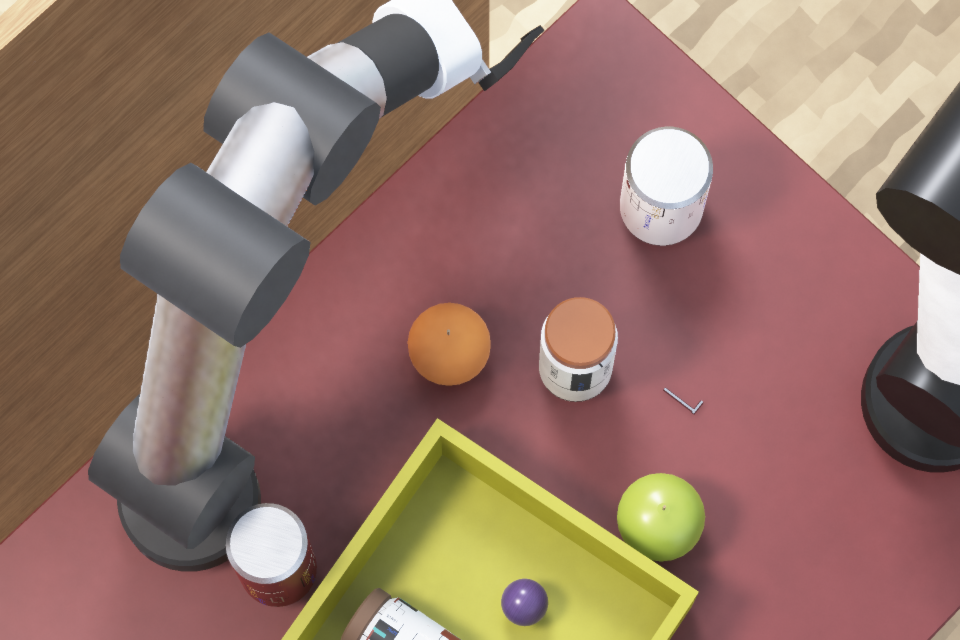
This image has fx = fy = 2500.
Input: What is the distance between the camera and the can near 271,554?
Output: 2.01 meters
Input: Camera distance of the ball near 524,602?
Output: 2.08 meters
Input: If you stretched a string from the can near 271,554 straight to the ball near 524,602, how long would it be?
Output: 0.22 meters
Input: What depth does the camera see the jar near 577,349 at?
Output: 2.06 meters
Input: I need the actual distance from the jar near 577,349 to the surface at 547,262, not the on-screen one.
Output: 0.17 meters
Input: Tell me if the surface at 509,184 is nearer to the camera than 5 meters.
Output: yes
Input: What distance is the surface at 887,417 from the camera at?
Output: 2.13 meters
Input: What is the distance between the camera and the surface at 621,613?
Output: 2.12 meters
